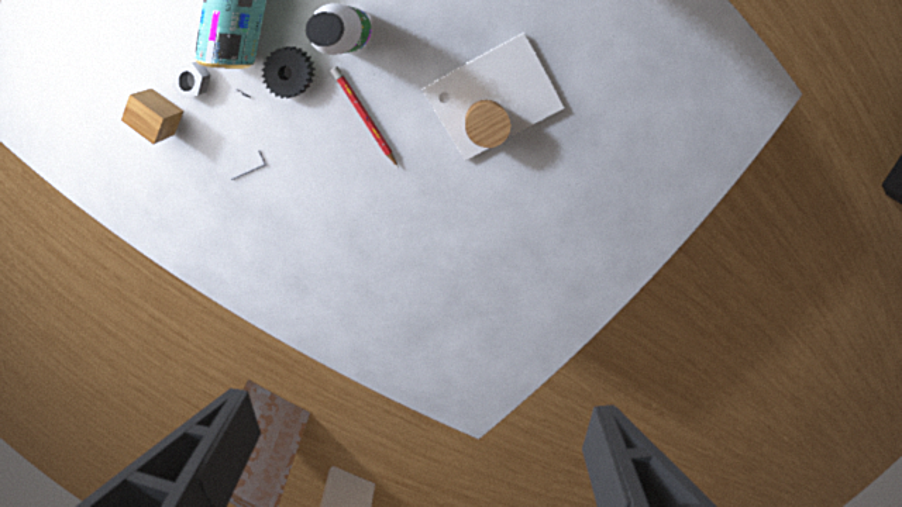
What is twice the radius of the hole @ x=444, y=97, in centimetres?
1.2cm

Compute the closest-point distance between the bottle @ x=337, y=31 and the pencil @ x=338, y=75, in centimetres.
1.7cm

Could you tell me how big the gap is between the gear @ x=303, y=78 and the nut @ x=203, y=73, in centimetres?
7.4cm

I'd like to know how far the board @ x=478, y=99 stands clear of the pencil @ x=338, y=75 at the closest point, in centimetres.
6.1cm

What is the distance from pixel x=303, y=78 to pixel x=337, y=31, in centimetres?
11.0cm

